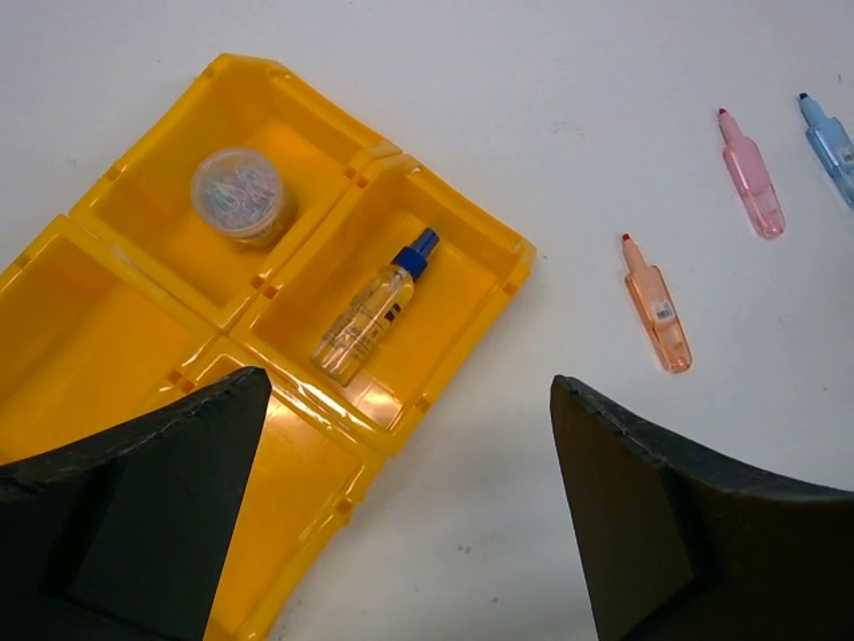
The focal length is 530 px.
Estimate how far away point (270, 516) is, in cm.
35.3
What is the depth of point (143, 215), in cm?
34.6
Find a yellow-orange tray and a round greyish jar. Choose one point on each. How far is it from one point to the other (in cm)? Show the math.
Yellow-orange tray: at (94, 334), depth ~ 36.4 cm
Round greyish jar: at (240, 195), depth ~ 35.0 cm
Gap in the image plane ~ 14.3 cm
Depth gap = 36.4 - 35.0 = 1.4 cm
Distance = sqrt(gap in the image plane**2 + depth gap**2) = sqrt(14.3**2 + 1.4**2) = 14.4 cm
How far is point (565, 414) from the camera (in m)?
0.135
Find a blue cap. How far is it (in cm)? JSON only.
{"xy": [411, 261], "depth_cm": 37.3}
